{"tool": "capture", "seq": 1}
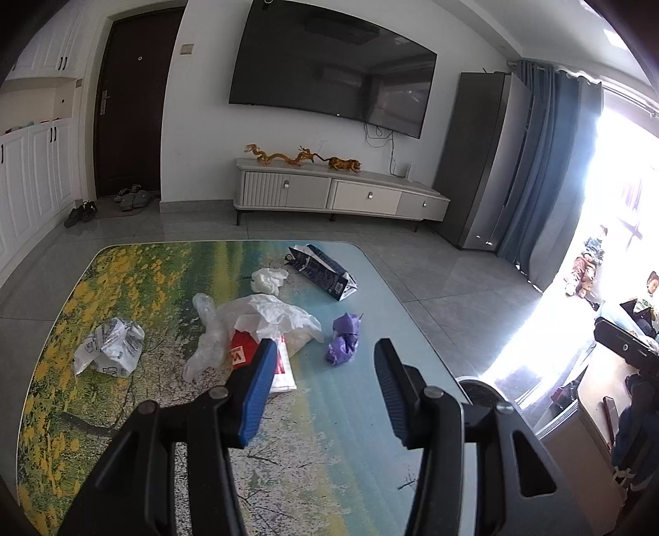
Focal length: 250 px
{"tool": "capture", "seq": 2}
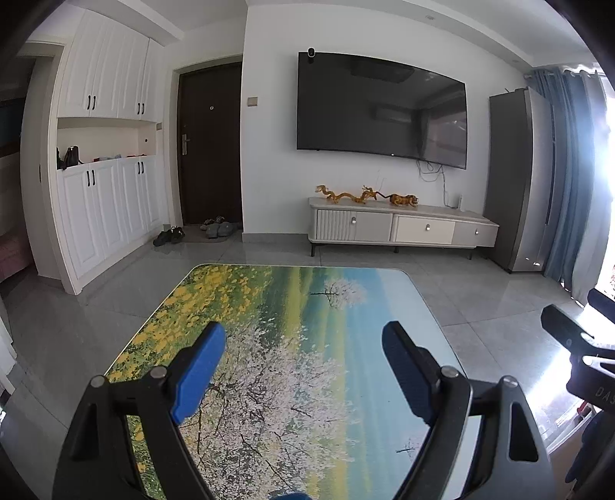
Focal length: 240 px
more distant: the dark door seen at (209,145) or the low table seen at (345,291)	dark door
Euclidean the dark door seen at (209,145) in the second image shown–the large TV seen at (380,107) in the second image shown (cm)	185.6
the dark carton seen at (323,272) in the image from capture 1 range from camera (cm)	40.5
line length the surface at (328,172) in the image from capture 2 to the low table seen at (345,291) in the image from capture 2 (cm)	152.2
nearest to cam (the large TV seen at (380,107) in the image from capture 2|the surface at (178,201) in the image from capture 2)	large TV seen at (380,107) in the image from capture 2
